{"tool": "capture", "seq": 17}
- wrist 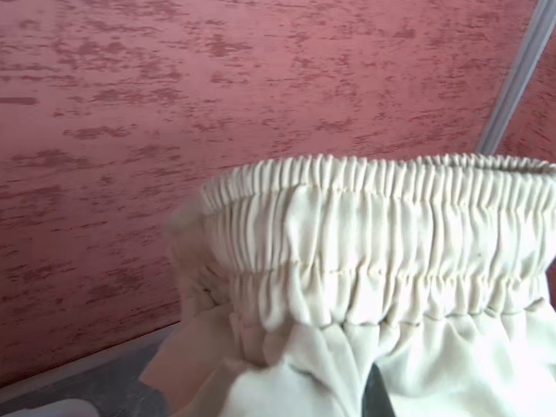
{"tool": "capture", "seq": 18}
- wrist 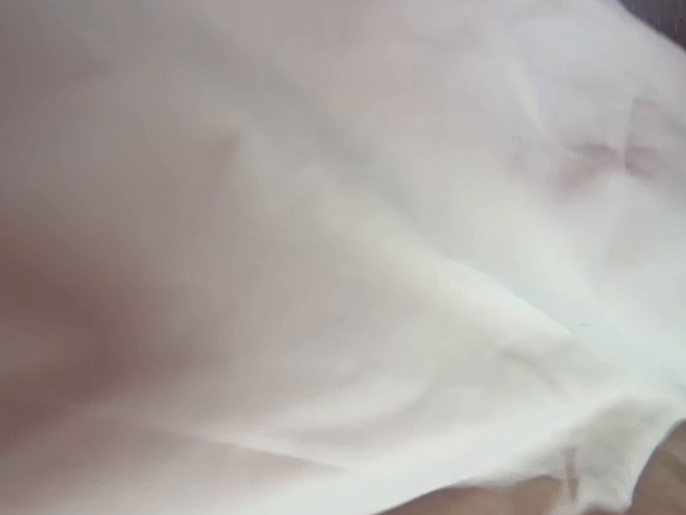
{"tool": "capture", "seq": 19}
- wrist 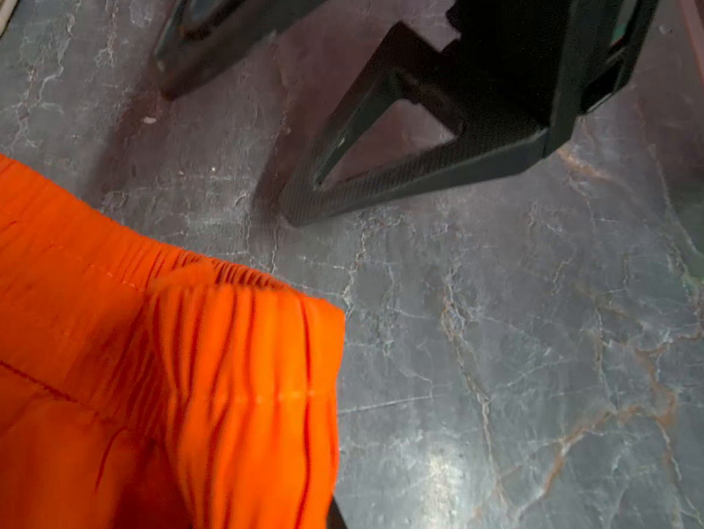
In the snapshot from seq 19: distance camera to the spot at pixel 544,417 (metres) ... 0.160
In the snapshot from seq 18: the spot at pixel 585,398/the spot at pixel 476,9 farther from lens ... spot at pixel 585,398
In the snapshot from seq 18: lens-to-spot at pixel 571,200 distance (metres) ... 0.154
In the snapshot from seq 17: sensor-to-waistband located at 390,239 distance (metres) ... 0.091
